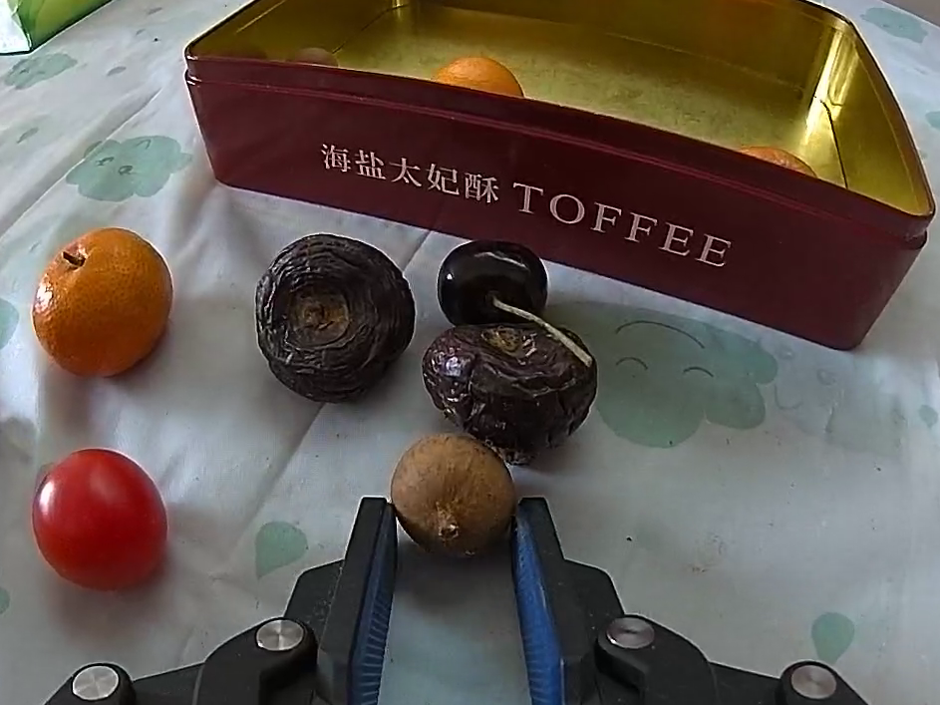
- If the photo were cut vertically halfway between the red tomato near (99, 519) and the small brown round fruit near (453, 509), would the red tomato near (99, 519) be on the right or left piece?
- left
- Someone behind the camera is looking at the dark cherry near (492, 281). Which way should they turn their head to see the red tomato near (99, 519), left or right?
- left
